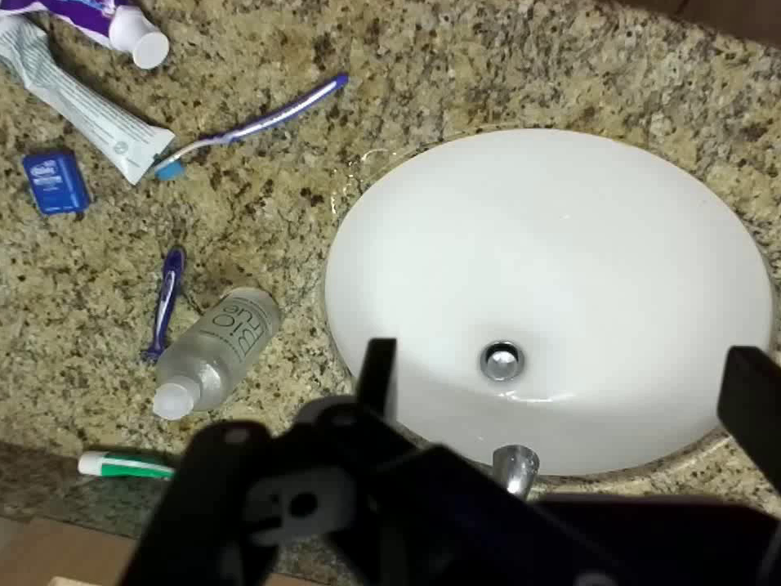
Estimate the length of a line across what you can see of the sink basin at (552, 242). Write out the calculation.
Actual size ≈ 40.4 cm
Edges: (327, 256), (773, 345)
Apparent size = sqrt((773 - 327)^2 + (345 - 256)^2) = 455 px
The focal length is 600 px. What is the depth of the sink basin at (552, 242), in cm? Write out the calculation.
Distance from the camera = focal length * actual size / apparent size = 600 * 40.4 / 455 = 53.3 cm
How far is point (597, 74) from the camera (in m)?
0.461
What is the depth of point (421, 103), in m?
0.481
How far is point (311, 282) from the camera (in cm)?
55.1
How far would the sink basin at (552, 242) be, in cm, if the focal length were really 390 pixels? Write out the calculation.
Distance from the camera = focal length * actual size / apparent size = 390 * 40.4 / 455 = 34.6 cm
